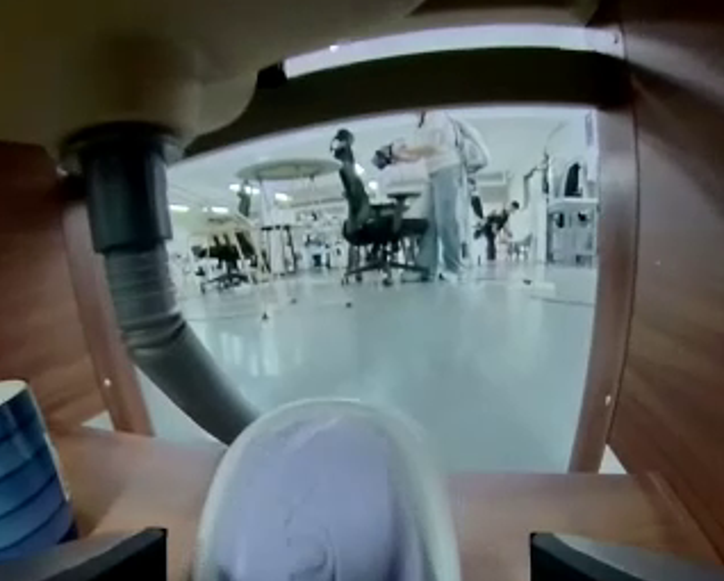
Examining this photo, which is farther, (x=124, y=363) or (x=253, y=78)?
(x=124, y=363)

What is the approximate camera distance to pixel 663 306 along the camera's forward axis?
181 mm

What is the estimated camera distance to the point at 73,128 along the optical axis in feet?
0.38

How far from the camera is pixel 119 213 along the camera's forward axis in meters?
0.13

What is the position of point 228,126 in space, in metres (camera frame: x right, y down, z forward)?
(-0.120, -0.156, 0.305)

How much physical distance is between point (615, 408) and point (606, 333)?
0.06m

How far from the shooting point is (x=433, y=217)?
8.327 feet

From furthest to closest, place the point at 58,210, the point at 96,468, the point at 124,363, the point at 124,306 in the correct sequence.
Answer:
the point at 124,363 → the point at 58,210 → the point at 96,468 → the point at 124,306

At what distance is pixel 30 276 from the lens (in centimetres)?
28.9

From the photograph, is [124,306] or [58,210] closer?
[124,306]

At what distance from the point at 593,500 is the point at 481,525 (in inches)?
2.68

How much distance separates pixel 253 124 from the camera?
30.2 centimetres

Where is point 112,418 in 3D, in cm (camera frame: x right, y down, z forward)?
(-32.9, 15.4, 36.8)

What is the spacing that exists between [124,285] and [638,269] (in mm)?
312

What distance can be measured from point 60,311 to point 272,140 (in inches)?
11.94

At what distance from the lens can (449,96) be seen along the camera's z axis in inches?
10.48

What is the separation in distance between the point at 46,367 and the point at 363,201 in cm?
234.9

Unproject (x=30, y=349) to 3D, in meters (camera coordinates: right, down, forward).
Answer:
(-0.353, 0.044, 0.277)

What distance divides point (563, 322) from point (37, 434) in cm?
147.7

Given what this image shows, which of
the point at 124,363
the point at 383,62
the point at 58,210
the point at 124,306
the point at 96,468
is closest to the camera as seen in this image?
the point at 124,306

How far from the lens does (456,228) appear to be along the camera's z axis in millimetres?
2548

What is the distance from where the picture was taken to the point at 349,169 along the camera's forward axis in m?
2.50
